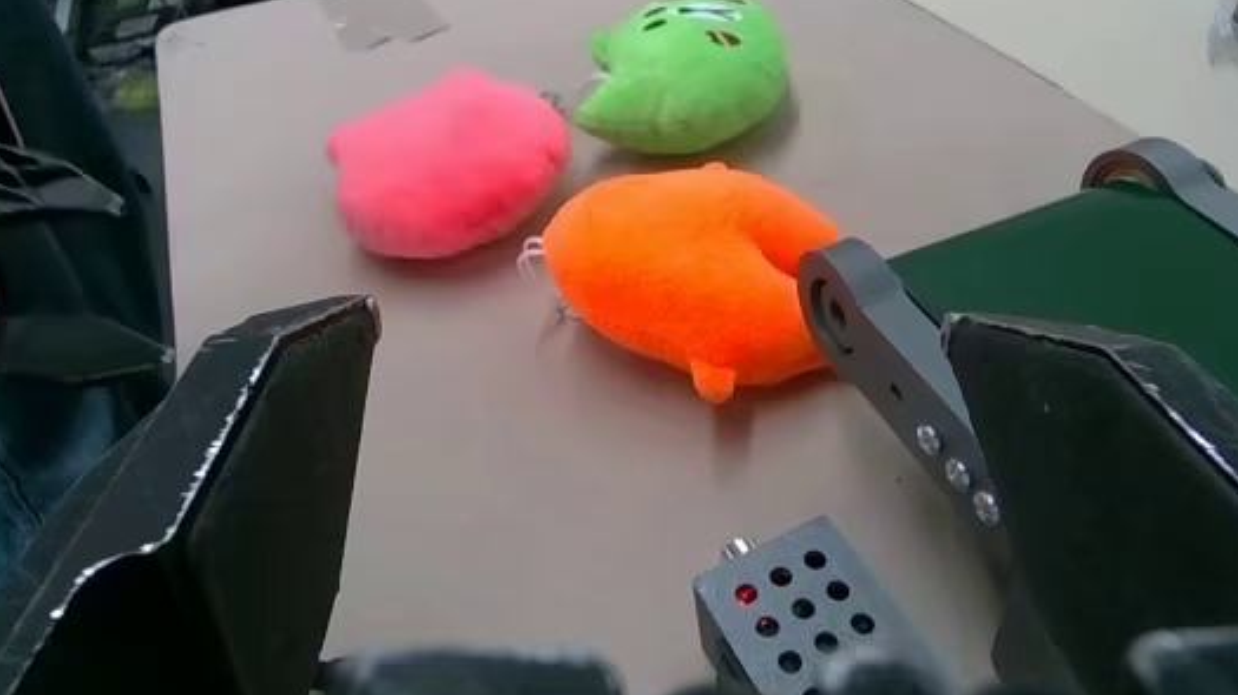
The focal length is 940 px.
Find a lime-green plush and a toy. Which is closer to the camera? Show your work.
Lime-green plush: pixel (696, 64), depth ~ 40.0 cm
Toy: pixel (675, 262), depth ~ 30.4 cm
Compare the depths: 30.4 < 40.0
Answer: toy
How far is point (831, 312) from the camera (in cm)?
26.5
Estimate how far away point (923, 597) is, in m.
0.254
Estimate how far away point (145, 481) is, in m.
0.061
